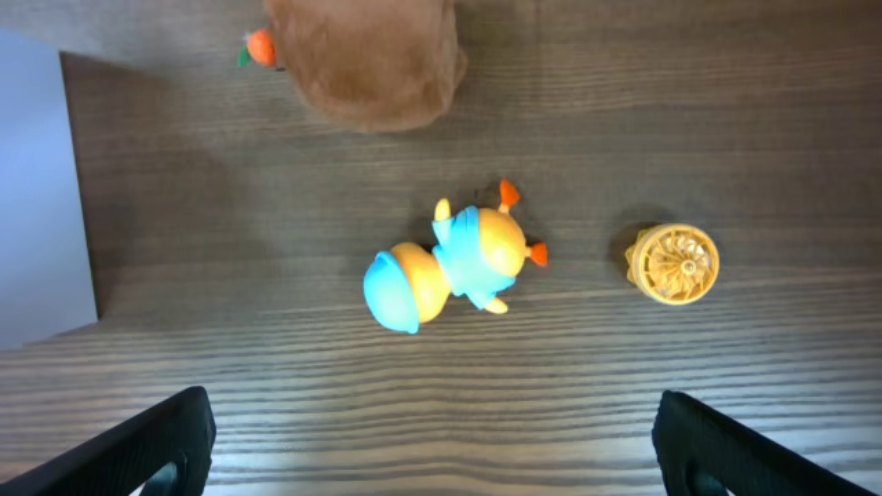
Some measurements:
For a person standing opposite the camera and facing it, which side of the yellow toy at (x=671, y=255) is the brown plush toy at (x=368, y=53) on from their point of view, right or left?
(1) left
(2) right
2
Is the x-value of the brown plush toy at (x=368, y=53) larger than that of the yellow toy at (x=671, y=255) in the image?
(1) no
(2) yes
1
